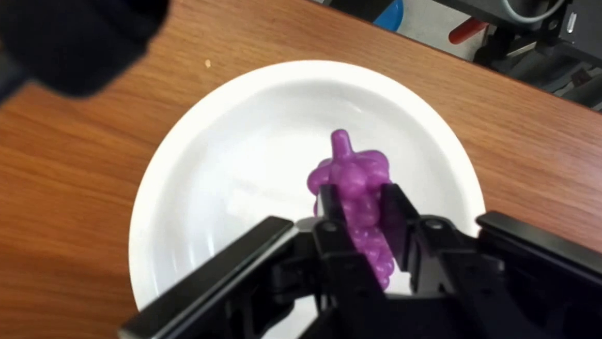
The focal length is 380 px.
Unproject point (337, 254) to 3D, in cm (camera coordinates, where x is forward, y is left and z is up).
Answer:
(10.5, -1.0, -2.4)

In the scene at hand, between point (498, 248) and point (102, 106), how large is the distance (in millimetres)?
252

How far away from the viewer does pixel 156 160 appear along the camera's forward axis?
199 mm

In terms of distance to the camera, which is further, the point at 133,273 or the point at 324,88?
the point at 324,88

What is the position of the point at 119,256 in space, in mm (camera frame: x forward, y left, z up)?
(260, 125, -60)

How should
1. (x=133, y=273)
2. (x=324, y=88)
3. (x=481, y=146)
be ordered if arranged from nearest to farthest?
(x=133, y=273)
(x=324, y=88)
(x=481, y=146)

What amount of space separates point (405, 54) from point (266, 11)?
11.4 centimetres

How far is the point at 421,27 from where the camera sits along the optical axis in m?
1.164

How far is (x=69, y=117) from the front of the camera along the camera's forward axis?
25.5 centimetres

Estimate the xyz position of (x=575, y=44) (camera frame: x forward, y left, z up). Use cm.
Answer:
(38.6, -27.8, 12.7)

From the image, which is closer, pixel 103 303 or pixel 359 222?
pixel 359 222

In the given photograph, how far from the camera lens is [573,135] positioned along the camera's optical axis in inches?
13.00

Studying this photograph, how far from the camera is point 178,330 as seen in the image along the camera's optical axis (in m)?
0.083

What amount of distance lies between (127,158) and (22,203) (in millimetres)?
71

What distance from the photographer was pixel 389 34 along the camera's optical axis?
300 mm

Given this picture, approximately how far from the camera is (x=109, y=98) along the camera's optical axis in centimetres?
26.0

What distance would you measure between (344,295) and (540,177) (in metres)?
0.306

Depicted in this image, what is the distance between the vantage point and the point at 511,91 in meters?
0.320

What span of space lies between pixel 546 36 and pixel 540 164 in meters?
0.121

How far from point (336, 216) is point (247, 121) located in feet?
0.391

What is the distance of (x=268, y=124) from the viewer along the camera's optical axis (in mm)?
250

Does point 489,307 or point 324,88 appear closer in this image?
point 489,307

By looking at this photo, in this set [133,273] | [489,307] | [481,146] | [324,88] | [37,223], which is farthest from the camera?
[481,146]
